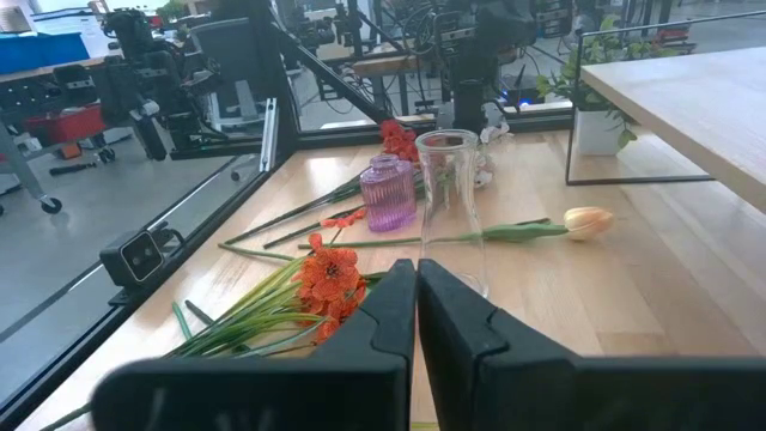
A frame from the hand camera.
- the yellow tulip width (real): 3.0 centimeters
- the yellow tulip z distance from camera: 37.3 centimeters
